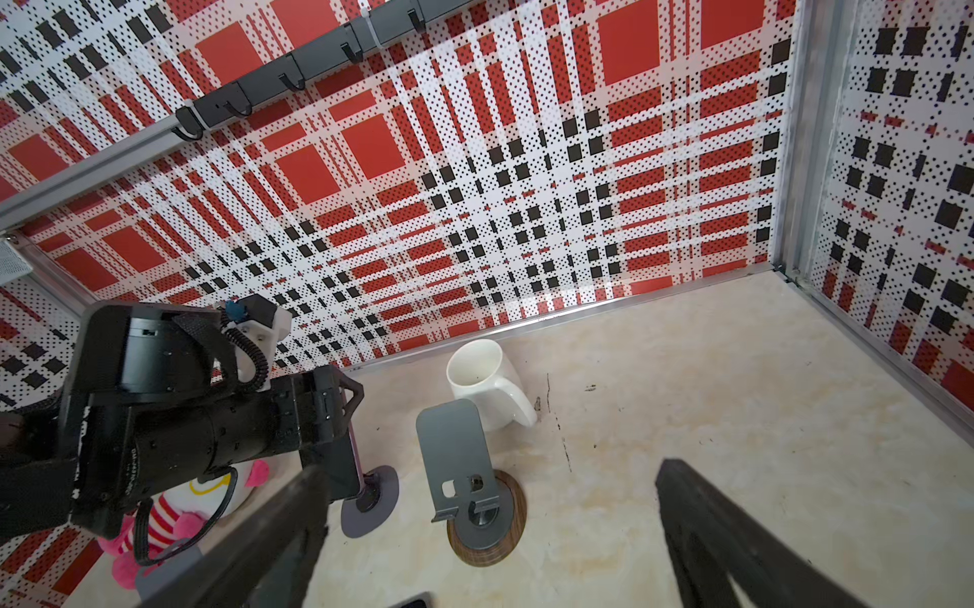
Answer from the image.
**Question:** In this image, how far are the gripper's fingertips from the grey round-based stand at (367,509)? Reply in plain English.
**Answer:** The gap is 17.1 in.

